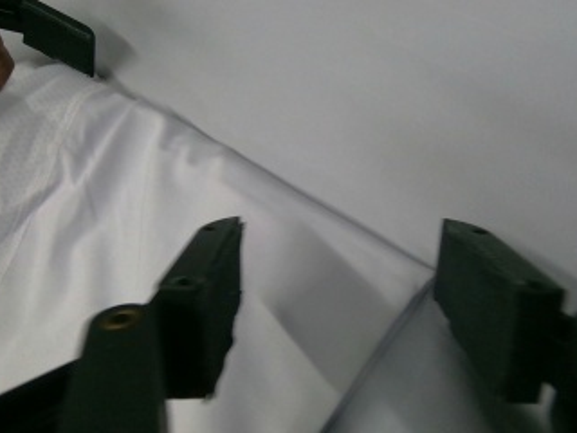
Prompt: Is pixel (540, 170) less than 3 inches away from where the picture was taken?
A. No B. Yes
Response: A.

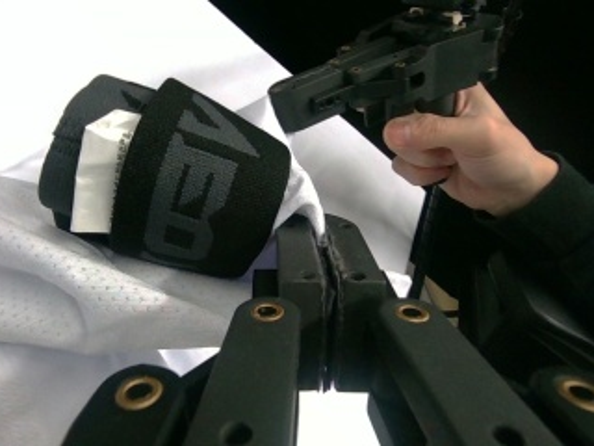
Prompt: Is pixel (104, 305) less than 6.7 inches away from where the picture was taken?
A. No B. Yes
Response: B.

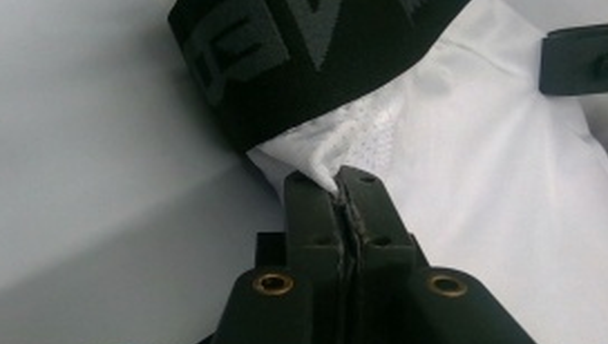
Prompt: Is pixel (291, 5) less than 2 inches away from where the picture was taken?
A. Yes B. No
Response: B.

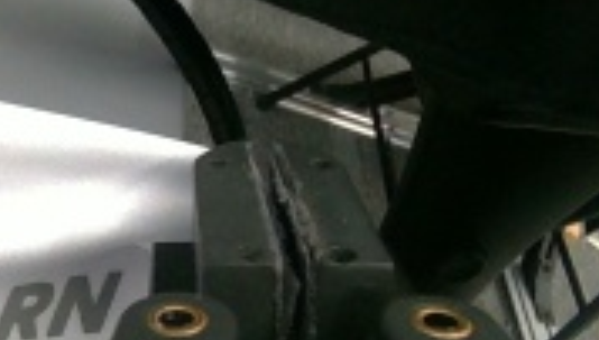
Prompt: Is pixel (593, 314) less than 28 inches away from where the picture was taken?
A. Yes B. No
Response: B.

